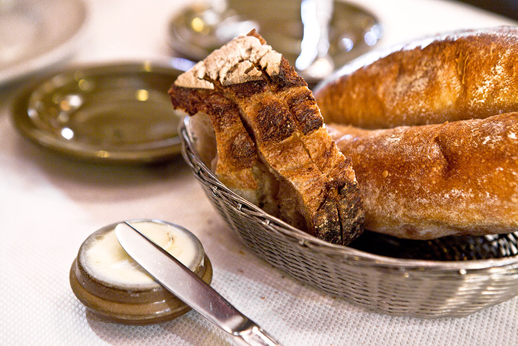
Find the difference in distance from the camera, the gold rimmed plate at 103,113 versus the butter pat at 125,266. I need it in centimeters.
Roughly 20 cm
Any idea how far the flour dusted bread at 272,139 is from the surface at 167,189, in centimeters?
Roughly 15 cm
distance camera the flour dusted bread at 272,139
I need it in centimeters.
Roughly 39 cm
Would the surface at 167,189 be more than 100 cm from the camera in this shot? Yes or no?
No
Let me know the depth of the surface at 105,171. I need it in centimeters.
Roughly 53 cm
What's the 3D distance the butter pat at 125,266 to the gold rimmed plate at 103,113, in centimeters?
Roughly 23 cm
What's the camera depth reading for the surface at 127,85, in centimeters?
Roughly 62 cm
